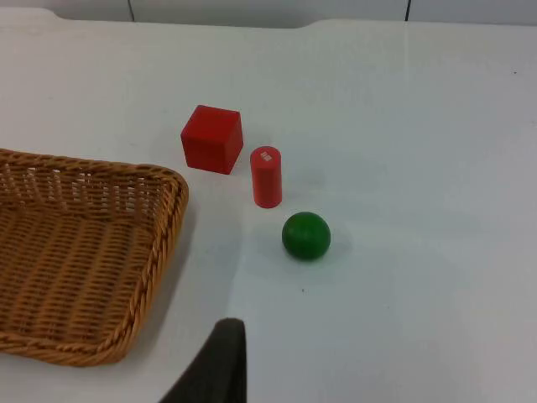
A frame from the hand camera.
Prompt: Hey, how wide's the green ball located at (304, 232)? Reply in plain English.
Response: Approximately 4.2 cm.

Prompt: Report the depth value at the green ball located at (304, 232). Reply in plain English.
Response: Somewhere near 44.4 cm.

Prompt: How far does the green ball located at (304, 232) sit from the basket located at (90, 227)? Reply in plain English.
Response: Straight line: 20.5 cm.

Prompt: depth from camera for the red block located at (211, 136)
Reply in plain English.
Response: It's about 51.1 cm away.

